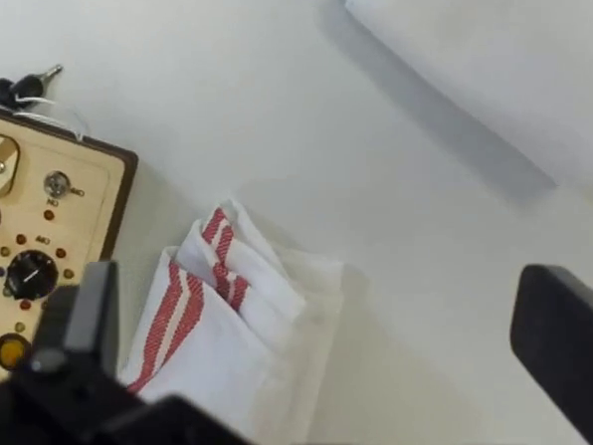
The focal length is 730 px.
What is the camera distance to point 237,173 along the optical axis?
1.305 ft

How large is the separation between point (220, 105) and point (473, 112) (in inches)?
4.98

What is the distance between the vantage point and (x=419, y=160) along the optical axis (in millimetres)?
393

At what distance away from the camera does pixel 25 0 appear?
0.382 m

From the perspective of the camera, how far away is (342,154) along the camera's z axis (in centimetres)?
39.4

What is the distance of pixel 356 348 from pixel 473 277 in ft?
0.238

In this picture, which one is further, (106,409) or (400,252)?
(400,252)

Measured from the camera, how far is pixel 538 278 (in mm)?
160

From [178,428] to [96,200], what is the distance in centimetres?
29.9

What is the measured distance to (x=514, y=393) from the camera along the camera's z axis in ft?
1.367

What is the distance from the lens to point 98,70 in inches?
15.29

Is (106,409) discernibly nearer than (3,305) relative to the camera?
Yes

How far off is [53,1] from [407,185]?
21.5 centimetres

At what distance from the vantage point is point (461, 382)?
0.417m

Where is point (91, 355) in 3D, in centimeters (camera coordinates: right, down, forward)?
(-3.3, 2.1, 11.3)

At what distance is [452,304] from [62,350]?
32.0 centimetres

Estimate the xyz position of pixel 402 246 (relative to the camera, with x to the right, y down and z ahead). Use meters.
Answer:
(0.055, 0.013, 0.403)

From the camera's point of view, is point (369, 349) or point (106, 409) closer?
point (106, 409)

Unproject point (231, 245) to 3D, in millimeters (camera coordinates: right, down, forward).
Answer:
(-35, 12, 389)

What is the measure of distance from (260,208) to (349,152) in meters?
0.056

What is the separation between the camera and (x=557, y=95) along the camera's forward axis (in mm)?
362
